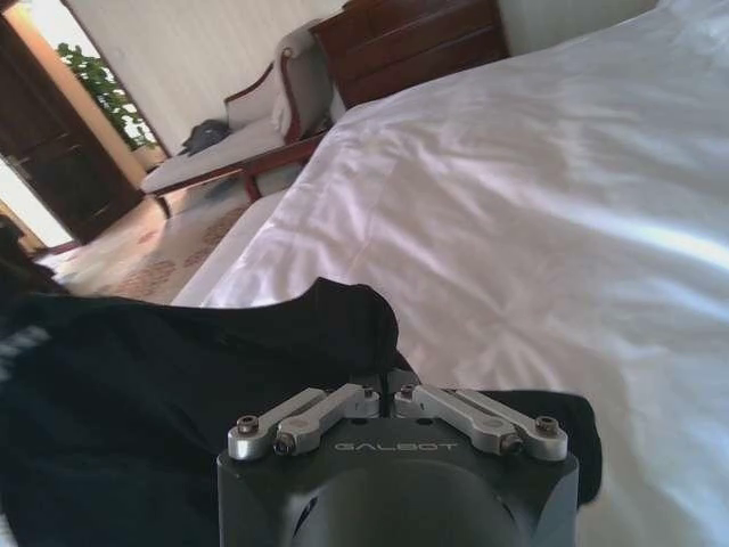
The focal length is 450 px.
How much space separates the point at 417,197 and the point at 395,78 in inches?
93.52

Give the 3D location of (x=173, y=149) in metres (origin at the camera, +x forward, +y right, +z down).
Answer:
(4.425, -1.839, -1.263)

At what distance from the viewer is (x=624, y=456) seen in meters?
0.393

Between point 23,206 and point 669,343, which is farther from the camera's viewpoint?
point 23,206

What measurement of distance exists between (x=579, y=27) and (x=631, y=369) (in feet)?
10.670

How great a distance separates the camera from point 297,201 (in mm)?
1210

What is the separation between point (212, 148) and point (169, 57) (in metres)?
0.947

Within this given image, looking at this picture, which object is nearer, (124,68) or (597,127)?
(597,127)

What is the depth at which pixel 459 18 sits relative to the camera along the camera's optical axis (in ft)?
8.824

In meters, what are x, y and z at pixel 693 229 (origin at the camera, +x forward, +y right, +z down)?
(0.540, 0.410, -0.057)

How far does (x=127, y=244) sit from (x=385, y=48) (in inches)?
108.49

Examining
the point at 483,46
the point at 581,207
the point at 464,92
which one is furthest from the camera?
the point at 483,46

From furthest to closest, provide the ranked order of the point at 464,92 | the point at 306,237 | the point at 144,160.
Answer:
the point at 144,160
the point at 464,92
the point at 306,237

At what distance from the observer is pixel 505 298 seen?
2.001 ft

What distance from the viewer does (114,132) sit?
4917mm

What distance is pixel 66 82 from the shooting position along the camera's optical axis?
4.520 m

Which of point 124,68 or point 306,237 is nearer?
point 306,237

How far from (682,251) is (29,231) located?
5426 mm

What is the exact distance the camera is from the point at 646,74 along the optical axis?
94.0 centimetres

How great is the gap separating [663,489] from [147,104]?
4.763 metres

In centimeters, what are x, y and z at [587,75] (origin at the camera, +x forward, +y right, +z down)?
(106.6, 55.2, -48.5)

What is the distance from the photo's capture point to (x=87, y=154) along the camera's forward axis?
4635 mm

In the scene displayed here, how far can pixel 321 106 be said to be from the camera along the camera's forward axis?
3338 millimetres
